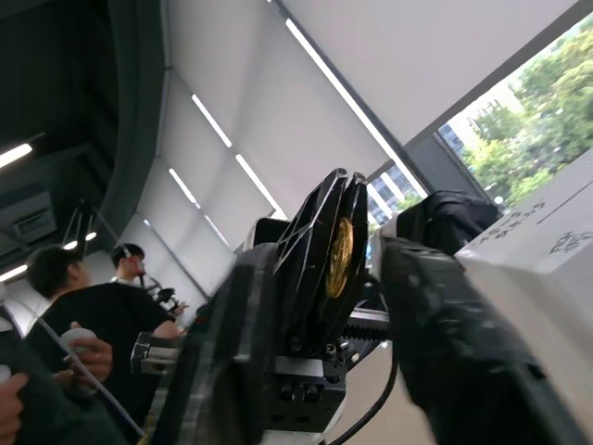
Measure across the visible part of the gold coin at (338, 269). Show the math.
Actual span ≈ 2.5 cm
Endpoints: (332, 298), (349, 219)
Span in the image = √((349 − 332)² + (298 − 219)²) = 81 px
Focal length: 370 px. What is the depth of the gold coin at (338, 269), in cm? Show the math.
Depth = focal length × actual span / span in the image = 370 × 2.5 / 81 = 11.4 cm
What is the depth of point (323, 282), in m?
0.114
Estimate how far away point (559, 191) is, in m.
0.273
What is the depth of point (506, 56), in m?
1.146
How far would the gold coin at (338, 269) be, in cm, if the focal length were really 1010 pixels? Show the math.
Depth = focal length × actual span / span in the image = 1010 × 2.5 / 81 = 31.2 cm
